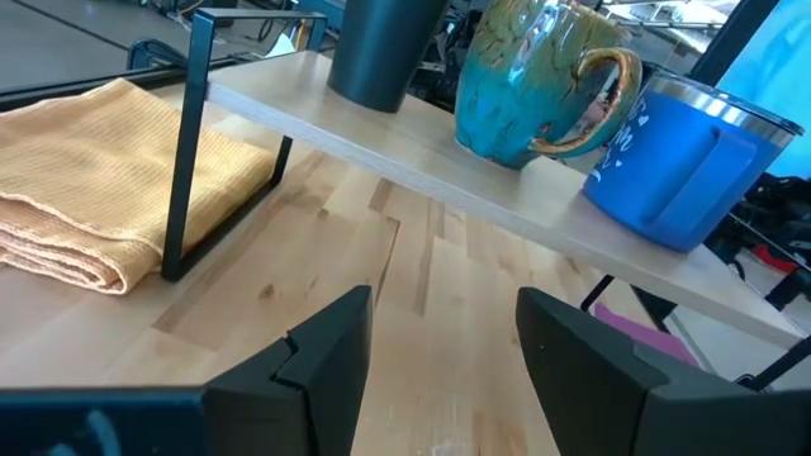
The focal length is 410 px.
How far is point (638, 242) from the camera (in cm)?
30.2
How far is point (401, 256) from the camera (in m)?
0.440
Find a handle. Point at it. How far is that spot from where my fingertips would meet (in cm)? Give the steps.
Where the fingertips would meet: at (447, 303), depth ≈ 11.0 cm
Handle: at (725, 164), depth ≈ 27.7 cm
Ahead = object depth - fingertip depth = 27.7 - 11.0 = 16.7 cm
Right of the fingertips ≈ 20.6 cm
Down from the fingertips ≈ -6.5 cm
Total distance = sqrt(ahead^2 + right^2 + down^2) = sqrt(16.7^2 + 20.6^2 + (-6.5)^2) = 27.3 cm
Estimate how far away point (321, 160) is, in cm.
55.3
